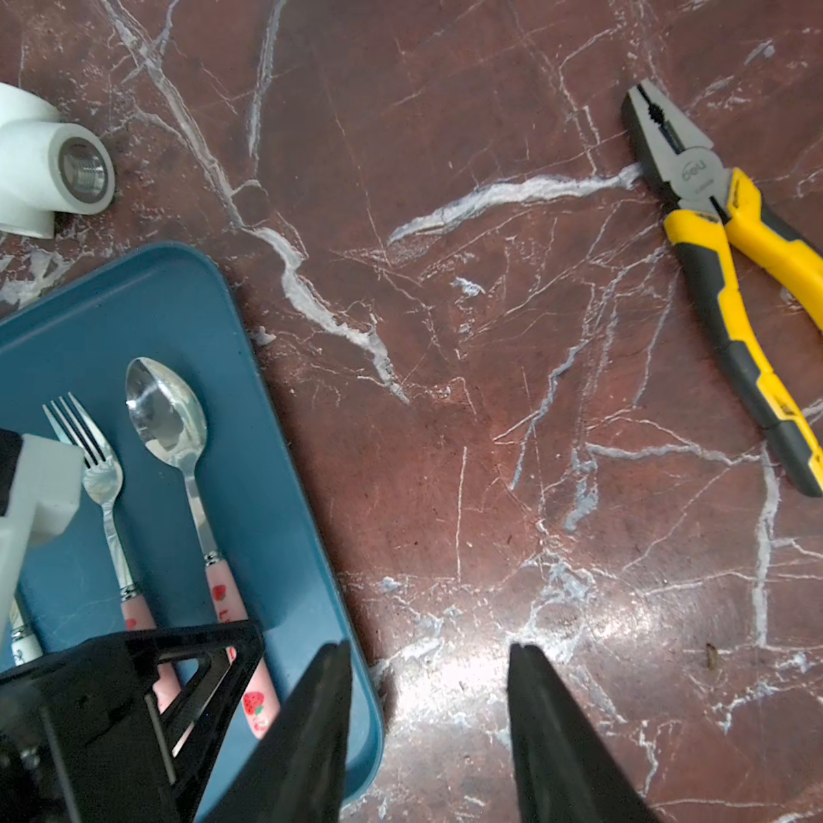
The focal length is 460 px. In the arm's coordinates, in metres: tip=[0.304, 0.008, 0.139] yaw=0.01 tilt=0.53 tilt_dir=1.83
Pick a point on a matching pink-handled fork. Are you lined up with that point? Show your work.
Matching pink-handled fork: pixel (77, 430)
Where the gripper would land: (465, 531)
Error right in the image ≈ -0.205 m
Error up in the image ≈ 0.042 m
Image right, in the arm's axes = (cos(yaw), sin(yaw)) = (cos(0.01), sin(0.01)) = (1.000, 0.010)
Image up, in the arm's axes = (-sin(yaw), cos(yaw)) = (-0.010, 1.000)
Move = error right × image right + error up × image up = -0.205 × (1.000, 0.010) + 0.042 × (-0.010, 1.000) = (-0.205, 0.040) m
Target = tip + move = (0.304, 0.008) + (-0.205, 0.040) = (0.099, 0.048) m
Length of the move = √((-0.205)² + 0.040²) = 0.209 m
Lined up (within 0.02 m)? 0.209 ≥ 0.02, so no
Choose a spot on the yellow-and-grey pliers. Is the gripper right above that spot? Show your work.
Yellow-and-grey pliers: pixel (721, 212)
Where the gripper would land: (465, 531)
Error right in the image ≈ 0.106 m
Error up in the image ≈ 0.131 m
Image right, in the arm's axes = (cos(yaw), sin(yaw)) = (cos(0.01), sin(0.01)) = (1.000, 0.010)
Image up, in the arm's axes = (-sin(yaw), cos(yaw)) = (-0.010, 1.000)
Move = error right × image right + error up × image up = 0.106 × (1.000, 0.010) + 0.131 × (-0.010, 1.000) = (0.105, 0.132) m
Target = tip + move = (0.304, 0.008) + (0.105, 0.132) = (0.409, 0.140) m
Length of the move = √(0.105² + 0.132²) = 0.169 m
Lined up (within 0.02 m)? 0.169 ≥ 0.02, so no
